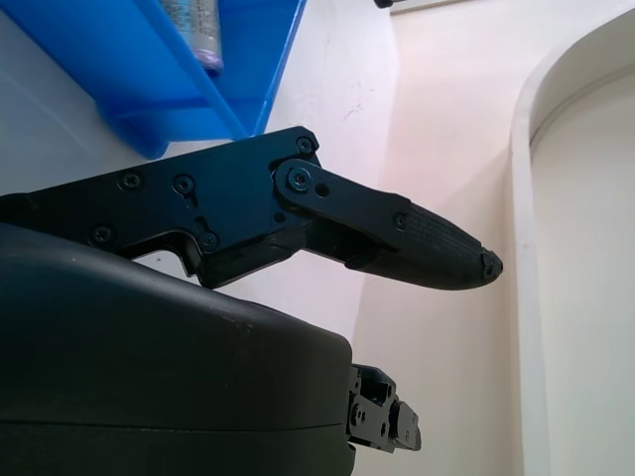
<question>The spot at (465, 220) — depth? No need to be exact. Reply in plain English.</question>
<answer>That's 0.65 m.</answer>
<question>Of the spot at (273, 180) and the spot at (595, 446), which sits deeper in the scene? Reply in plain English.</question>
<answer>The spot at (595, 446) sits farther back.</answer>
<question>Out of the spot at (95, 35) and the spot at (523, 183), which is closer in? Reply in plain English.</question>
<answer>The spot at (95, 35) is in front.</answer>
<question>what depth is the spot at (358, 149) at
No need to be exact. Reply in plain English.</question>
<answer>It's 0.60 m away.</answer>
